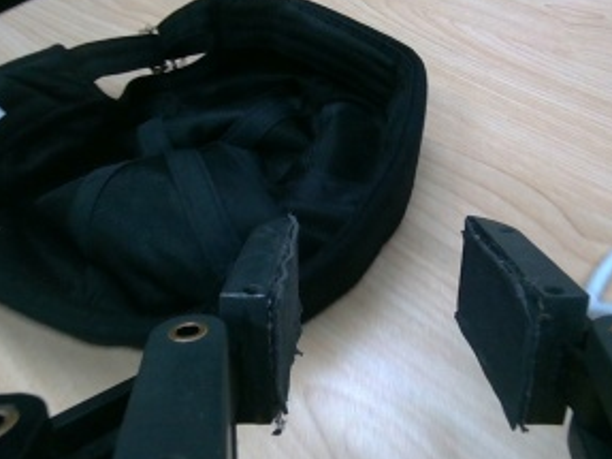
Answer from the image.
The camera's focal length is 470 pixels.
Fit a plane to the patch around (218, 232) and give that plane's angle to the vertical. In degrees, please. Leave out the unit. 72
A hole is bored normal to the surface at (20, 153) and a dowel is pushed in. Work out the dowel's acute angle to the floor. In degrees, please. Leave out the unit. 9
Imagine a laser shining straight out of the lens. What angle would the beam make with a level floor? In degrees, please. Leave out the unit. 52
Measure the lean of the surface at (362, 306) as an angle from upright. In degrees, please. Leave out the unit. 90
